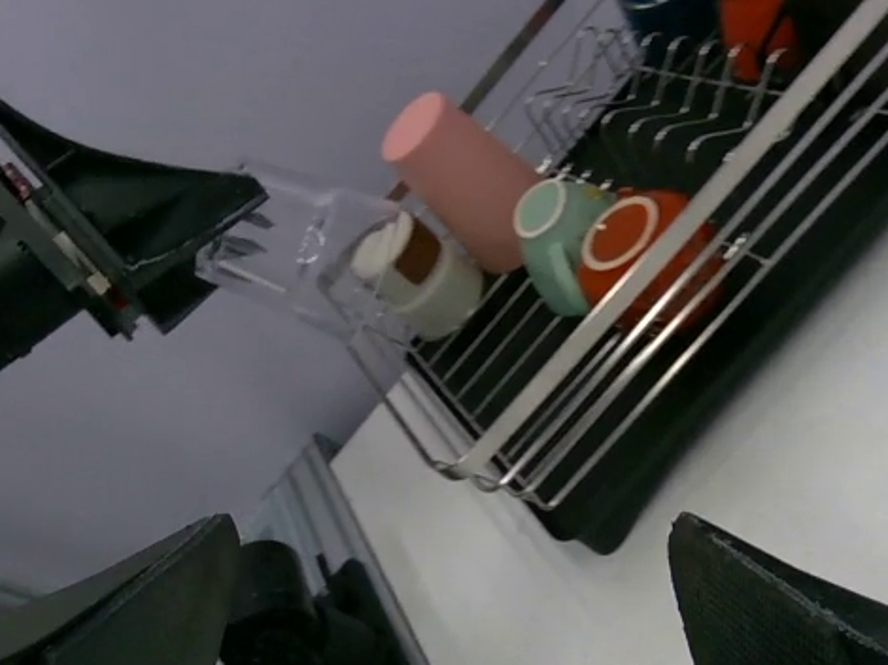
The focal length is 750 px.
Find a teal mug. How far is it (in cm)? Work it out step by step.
Position in the image: (556, 216)
Edge pixels: (542, 299), (570, 181)
Span in pixels = √((570 - 542)² + (299 - 181)²) = 121 px
True span ≈ 7.8 cm
Depth = focal length × true span / span in pixels = 750 × 7.8 / 121 = 48.3 cm
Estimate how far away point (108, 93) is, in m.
0.57
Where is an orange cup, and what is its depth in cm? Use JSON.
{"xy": [635, 221], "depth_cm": 41.8}
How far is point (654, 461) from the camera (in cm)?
44.2
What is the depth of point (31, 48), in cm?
53.8
